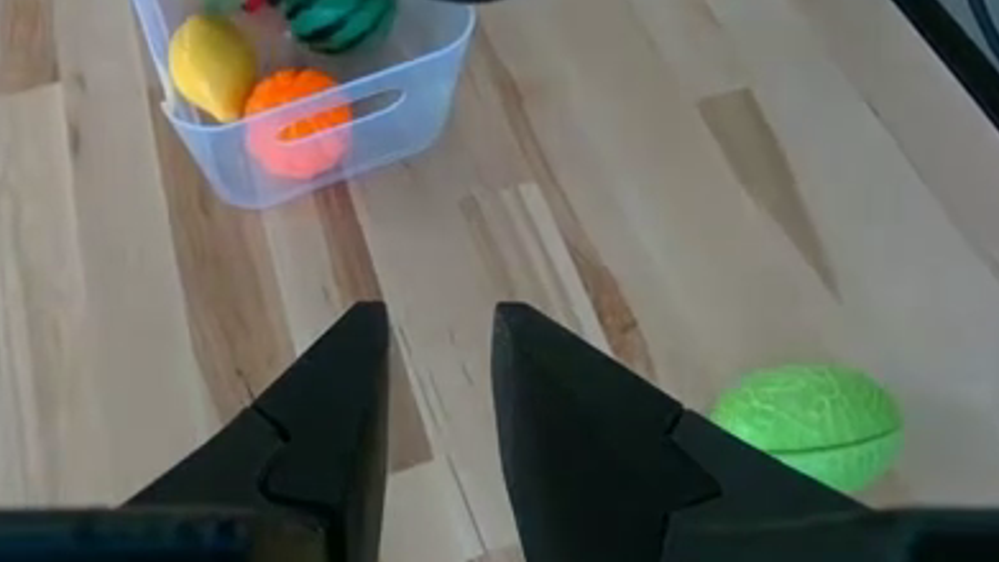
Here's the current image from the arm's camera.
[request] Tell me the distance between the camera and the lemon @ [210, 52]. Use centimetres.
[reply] 39.1 cm
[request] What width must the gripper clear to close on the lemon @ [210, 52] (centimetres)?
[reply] 4.3 cm
